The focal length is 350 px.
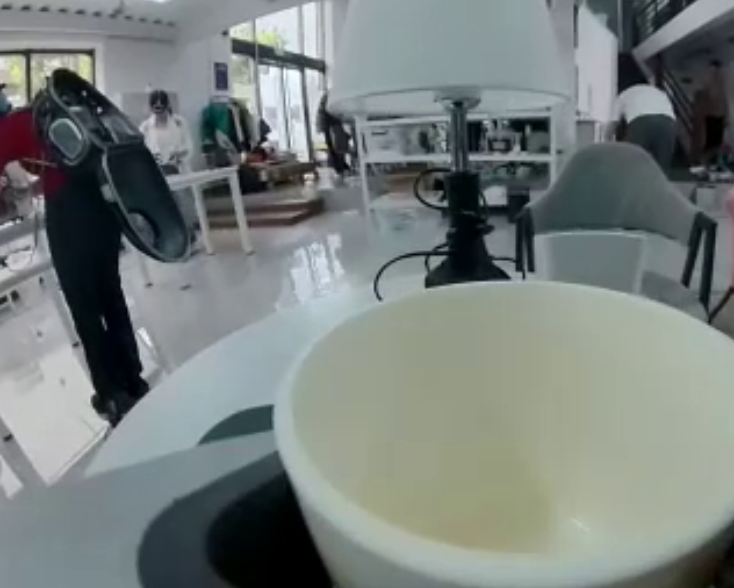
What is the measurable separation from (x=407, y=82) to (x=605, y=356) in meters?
0.202

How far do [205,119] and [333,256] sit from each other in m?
3.442

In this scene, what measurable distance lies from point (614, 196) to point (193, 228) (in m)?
3.796

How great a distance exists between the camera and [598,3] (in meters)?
3.355

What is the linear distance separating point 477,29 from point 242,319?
86.06 inches

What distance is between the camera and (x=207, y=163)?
4.662 m

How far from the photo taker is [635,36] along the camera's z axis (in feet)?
11.337

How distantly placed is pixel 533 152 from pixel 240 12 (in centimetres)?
398.3

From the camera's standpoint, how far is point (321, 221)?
4045mm

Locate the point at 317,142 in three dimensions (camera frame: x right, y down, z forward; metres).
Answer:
(-0.901, -2.361, 5.594)

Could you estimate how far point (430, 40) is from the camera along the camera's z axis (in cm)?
19.5

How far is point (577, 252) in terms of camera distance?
8.95 inches

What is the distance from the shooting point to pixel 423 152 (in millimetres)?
3561

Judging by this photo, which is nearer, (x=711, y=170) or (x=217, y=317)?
(x=217, y=317)

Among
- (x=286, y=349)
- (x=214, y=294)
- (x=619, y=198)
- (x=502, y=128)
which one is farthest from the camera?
(x=502, y=128)

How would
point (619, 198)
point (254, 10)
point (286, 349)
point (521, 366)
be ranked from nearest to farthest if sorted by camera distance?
point (521, 366) → point (286, 349) → point (619, 198) → point (254, 10)

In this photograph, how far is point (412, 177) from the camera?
3.571 m

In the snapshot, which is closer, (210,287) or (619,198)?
(619,198)

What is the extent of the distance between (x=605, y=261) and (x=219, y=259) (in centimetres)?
343.3

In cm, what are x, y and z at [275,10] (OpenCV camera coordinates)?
(-140.4, -331.9, 375.2)

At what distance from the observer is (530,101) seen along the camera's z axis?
23.8 centimetres

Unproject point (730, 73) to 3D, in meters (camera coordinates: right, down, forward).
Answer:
(5.440, -3.618, 2.835)

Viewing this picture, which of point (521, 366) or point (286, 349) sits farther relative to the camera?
point (286, 349)
